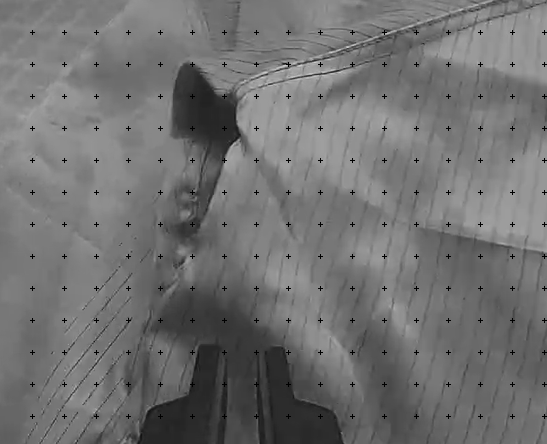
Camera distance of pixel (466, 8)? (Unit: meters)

about 0.190 m

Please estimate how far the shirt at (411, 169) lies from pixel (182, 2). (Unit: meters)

about 0.165 m

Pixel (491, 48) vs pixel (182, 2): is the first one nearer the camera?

yes

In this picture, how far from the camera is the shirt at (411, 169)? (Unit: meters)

about 0.162 m

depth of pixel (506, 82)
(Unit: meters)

about 0.174 m

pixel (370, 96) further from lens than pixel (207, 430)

yes

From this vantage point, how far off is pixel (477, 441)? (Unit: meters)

about 0.120 m

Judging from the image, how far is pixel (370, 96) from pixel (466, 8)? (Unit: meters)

about 0.064 m

